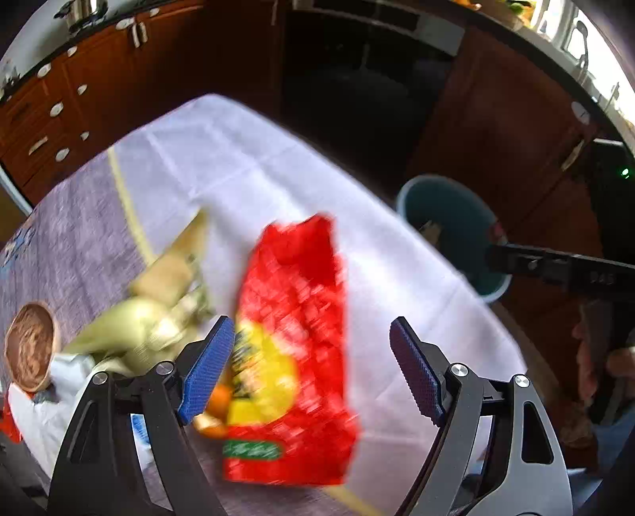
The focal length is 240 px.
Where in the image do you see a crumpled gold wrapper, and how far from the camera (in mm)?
(159, 306), 141 mm

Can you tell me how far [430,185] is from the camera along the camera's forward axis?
37.0 centimetres

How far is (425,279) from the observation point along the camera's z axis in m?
0.209

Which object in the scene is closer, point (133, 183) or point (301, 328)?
point (301, 328)

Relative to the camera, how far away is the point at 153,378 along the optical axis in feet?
0.202

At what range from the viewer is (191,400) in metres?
0.063

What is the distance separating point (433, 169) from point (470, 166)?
119 mm

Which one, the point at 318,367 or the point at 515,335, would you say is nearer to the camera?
the point at 318,367

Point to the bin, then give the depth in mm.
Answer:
(457, 226), 418 mm

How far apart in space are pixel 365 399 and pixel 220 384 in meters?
0.104

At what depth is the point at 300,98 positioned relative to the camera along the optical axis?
0.802 metres

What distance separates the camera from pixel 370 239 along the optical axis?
0.735ft

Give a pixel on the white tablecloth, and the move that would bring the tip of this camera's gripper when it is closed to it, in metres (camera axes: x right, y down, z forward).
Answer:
(246, 167), offset (-0.073, -0.137, 0.125)

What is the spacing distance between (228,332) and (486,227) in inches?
18.00

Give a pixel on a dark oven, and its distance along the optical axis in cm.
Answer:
(357,79), 58.5 cm

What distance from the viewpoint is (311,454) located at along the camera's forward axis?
11.4 centimetres

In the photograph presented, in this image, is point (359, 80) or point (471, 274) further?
point (359, 80)

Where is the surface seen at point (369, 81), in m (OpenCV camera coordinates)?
(0.171, -0.515, 0.566)

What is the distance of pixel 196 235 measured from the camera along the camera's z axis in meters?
0.187

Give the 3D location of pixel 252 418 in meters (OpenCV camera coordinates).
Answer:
(-0.037, 0.100, 0.125)

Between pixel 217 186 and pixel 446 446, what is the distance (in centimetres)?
26.8
